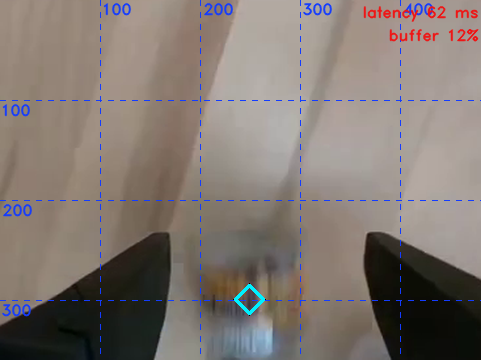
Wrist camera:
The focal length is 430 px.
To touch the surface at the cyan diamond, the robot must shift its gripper 0.0 in left, 2.4 in down and 2.3 in forward.
